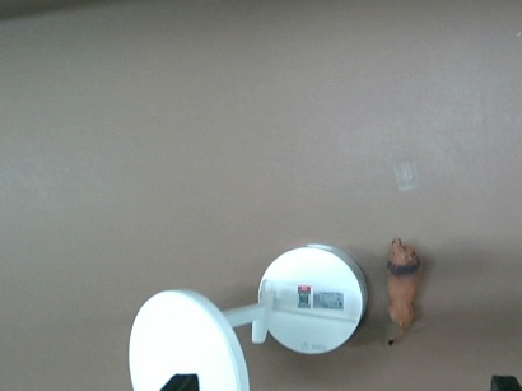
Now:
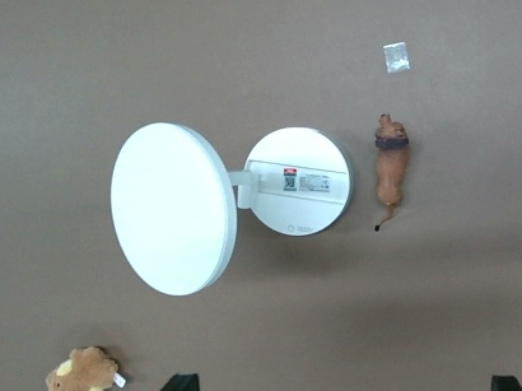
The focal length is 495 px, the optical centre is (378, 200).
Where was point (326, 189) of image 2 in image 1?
[340, 306]
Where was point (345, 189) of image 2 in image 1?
[358, 306]
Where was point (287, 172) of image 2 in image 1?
[301, 289]
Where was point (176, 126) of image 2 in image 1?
[186, 294]
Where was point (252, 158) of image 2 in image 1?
[267, 278]
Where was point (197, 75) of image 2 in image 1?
[215, 193]
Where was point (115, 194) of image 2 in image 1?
[132, 350]
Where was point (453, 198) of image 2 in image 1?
[467, 311]
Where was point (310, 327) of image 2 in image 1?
out of view
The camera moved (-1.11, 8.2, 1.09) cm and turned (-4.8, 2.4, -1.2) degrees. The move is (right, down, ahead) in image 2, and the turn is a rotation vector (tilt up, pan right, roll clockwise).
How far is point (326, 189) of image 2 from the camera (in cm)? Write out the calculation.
Match in image 1: (340, 306)
Lens distortion: small
With the camera's turn undone = (340, 306) rotated by (4.8, -2.4, 1.2) degrees = (318, 263)
Shift in y = 263 - 189 = 74 px
Pixels from centre = 263 - 200 = 63 px
Depth = (focal length × move down - pixels from centre × move ahead) / shift = (495 × 8.2 - 63 × 1.09) / 74 = (4059 - 68.67) / 74 = 3990.33 / 74 = 53.9 cm
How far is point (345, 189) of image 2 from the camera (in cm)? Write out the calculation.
Match in image 1: (358, 306)
Lens distortion: small
With the camera's turn undone = (358, 306) rotated by (4.8, -2.4, 1.2) degrees = (336, 263)
Shift in y = 263 - 189 = 74 px
Pixels from centre = 263 - 200 = 63 px
Depth = (focal length × move down - pixels from centre × move ahead) / shift = (495 × 8.2 - 63 × 1.09) / 74 = (4059 - 68.67) / 74 = 3990.33 / 74 = 53.9 cm
